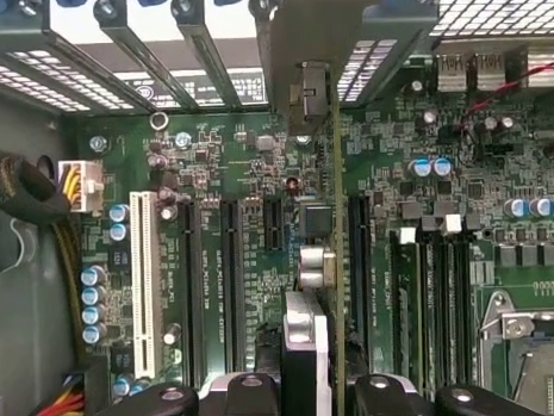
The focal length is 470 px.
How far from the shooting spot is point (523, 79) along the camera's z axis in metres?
0.202

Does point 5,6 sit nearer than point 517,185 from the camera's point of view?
Yes

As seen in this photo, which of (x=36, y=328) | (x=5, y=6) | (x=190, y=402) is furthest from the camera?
(x=36, y=328)

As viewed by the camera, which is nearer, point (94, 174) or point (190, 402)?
point (190, 402)

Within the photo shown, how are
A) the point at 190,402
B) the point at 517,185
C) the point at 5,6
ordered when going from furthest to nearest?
the point at 517,185, the point at 5,6, the point at 190,402

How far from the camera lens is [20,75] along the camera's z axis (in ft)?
0.522

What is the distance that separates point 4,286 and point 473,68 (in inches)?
8.66

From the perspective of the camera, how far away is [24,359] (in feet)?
0.636

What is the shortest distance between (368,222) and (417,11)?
119 mm

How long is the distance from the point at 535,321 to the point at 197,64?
19.5 centimetres

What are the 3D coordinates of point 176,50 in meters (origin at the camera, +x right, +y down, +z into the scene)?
(-0.031, -0.049, 0.144)

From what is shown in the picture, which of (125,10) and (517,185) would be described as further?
(517,185)

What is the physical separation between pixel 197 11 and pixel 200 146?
0.113 m

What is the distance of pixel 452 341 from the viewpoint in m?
0.226

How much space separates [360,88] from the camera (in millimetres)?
192

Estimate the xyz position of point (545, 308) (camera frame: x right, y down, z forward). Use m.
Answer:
(0.130, 0.049, 0.225)

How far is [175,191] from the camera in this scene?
0.754 ft

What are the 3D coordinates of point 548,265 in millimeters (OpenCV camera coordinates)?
(129, 27, 220)

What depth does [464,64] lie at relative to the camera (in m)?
0.210

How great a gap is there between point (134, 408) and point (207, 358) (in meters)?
0.138

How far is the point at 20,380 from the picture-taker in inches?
7.51

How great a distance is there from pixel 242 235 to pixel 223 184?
27 mm

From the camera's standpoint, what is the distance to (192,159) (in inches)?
9.05
